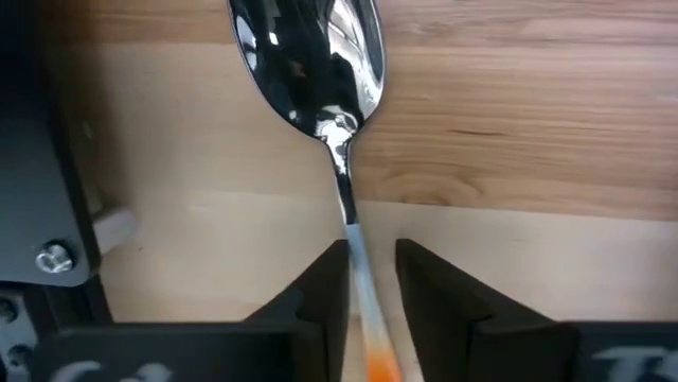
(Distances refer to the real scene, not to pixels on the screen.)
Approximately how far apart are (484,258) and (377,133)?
51 millimetres

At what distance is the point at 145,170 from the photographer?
104mm

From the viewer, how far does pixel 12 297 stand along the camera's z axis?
0.11m

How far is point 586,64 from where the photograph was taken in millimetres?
82

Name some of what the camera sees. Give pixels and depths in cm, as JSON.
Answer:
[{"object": "spoon", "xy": [317, 73], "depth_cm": 8.1}]

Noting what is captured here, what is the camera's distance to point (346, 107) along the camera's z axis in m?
0.08

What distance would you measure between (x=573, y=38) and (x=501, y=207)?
0.04 meters

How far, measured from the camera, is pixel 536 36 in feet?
0.27

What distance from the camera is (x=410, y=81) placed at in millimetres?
87

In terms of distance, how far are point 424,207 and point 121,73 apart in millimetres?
94

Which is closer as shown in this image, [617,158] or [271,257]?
[617,158]

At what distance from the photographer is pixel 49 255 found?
0.09 meters

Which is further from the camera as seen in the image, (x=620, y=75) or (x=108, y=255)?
(x=108, y=255)

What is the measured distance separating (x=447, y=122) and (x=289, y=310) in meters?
0.06

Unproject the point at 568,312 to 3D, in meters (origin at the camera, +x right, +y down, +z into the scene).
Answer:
(0.072, 0.038, 0.108)

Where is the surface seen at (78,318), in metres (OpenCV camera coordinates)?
(-0.094, 0.044, 0.121)

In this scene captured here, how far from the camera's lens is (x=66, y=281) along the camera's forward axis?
0.317ft

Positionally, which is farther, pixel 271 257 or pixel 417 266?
pixel 271 257
